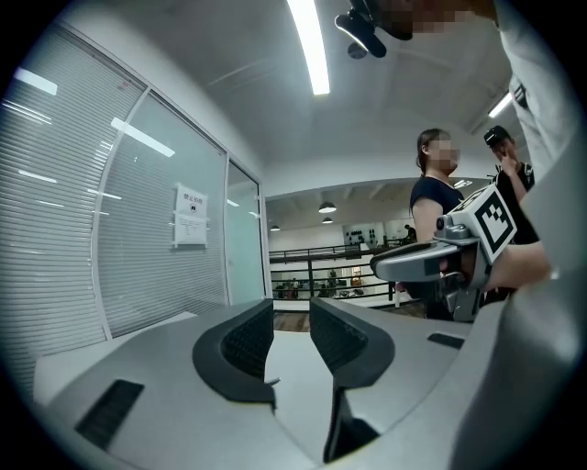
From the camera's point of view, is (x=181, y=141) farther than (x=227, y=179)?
No

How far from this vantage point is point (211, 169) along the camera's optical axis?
1.24m

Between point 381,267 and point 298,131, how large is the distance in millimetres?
3171

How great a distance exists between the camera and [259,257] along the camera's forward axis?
2.25m

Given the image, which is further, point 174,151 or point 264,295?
point 264,295

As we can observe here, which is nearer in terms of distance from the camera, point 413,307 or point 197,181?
point 197,181

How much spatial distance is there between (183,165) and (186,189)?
0.21m

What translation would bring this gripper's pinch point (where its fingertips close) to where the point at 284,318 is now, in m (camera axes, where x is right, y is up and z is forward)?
(-0.148, -1.438, 2.075)

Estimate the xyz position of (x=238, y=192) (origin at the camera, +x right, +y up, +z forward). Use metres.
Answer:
(-0.759, 0.559, 1.805)

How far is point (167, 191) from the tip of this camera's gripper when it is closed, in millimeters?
1182

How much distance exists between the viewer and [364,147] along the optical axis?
88.72 inches

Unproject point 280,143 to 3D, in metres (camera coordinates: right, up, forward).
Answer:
(-0.266, 1.881, 2.625)

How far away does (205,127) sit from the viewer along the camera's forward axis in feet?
3.67

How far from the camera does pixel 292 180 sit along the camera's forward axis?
8.268ft

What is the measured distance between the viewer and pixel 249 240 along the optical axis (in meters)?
2.03

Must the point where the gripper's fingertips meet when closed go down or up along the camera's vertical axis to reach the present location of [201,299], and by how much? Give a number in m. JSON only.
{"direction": "down", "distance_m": 0.511}

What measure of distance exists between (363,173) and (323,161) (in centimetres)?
78.5

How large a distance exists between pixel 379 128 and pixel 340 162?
3.956 ft

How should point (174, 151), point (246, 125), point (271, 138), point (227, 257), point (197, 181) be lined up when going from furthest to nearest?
point (271, 138) → point (246, 125) → point (227, 257) → point (197, 181) → point (174, 151)

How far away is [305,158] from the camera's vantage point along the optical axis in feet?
8.23

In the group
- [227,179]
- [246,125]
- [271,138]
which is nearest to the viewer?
[227,179]

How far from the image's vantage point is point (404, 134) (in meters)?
2.04

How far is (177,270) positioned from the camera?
815 mm

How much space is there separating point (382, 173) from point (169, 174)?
9.772ft

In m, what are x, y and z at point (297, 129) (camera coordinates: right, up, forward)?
(0.099, 2.114, 2.464)

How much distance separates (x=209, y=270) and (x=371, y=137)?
340.1 centimetres

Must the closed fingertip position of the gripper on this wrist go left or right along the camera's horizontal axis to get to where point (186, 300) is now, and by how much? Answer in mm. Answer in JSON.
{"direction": "left", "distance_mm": 810}
